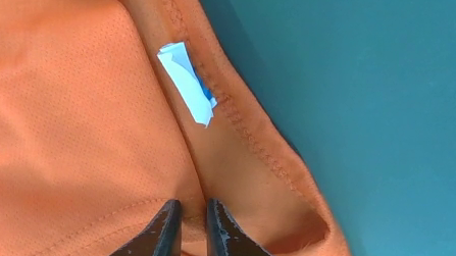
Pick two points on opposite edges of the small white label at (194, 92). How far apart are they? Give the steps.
Physical size ≈ 2.7 cm
Endpoints: (167, 44), (210, 120)
Size in the image = √((210 − 167)² + (120 − 44)²) = 87 px
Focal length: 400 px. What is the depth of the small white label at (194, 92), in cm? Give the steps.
Depth = focal length × physical size / size in the image = 400 × 2.7 / 87 = 12.4 cm
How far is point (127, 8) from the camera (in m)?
0.126
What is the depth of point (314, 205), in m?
0.140
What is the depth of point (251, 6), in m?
0.122
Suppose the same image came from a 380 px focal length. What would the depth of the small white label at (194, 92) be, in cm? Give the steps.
Depth = focal length × physical size / size in the image = 380 × 2.7 / 87 = 11.8 cm
